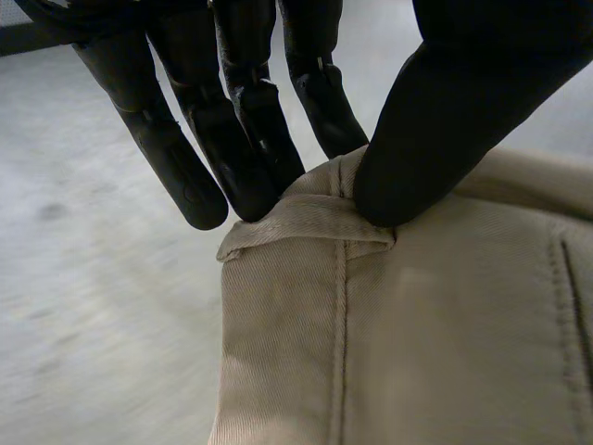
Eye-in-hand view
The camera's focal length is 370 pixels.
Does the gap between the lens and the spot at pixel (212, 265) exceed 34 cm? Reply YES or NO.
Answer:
YES.
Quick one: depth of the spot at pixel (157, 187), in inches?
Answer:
29.3
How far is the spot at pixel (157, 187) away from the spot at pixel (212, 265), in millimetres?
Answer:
240
